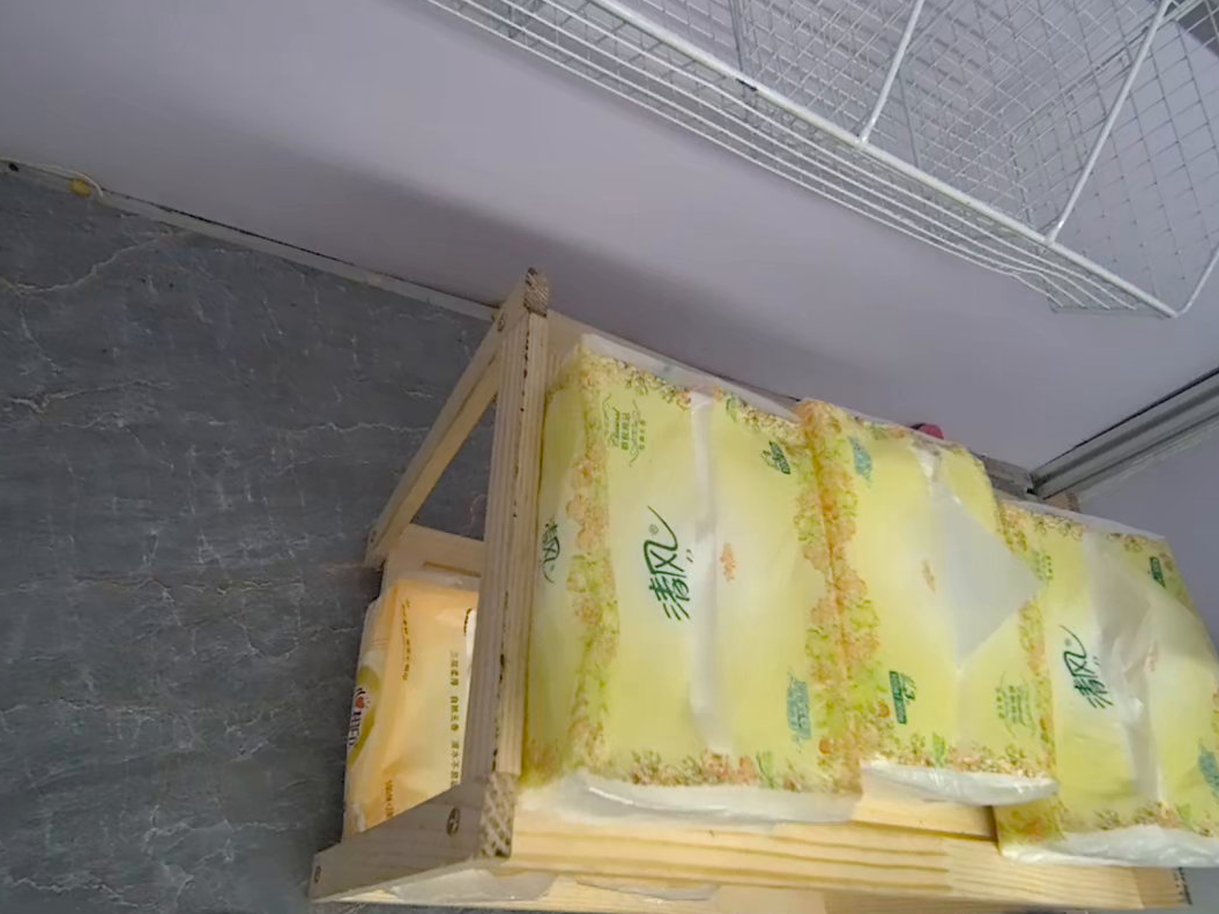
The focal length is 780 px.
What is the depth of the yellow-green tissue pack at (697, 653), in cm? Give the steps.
True size ≈ 12.9 cm
Edge pixels: (688, 815), (713, 381)
Size in the image = √((713 - 688)² + (815 - 381)²) = 435 px
Distance from the camera = focal length × true size / size in the image = 780 × 12.9 / 435 = 23.1 cm
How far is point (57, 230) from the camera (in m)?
0.430
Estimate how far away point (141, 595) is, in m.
0.382
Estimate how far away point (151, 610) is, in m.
0.381
